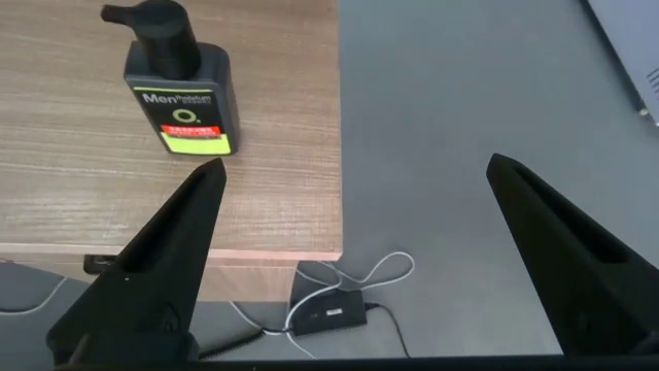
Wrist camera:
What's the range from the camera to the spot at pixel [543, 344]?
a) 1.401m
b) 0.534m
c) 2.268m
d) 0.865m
d) 0.865m
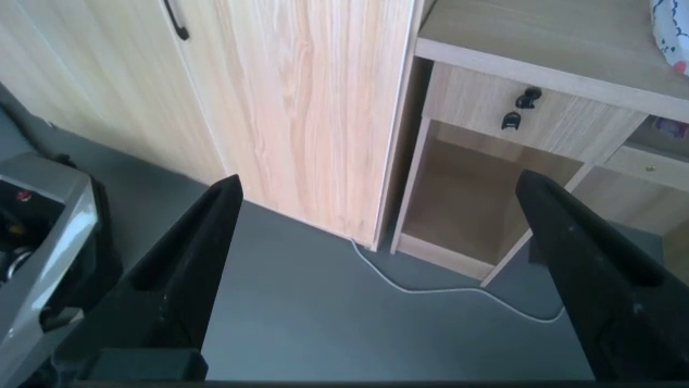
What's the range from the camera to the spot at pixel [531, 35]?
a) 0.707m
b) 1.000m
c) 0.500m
c) 0.500m
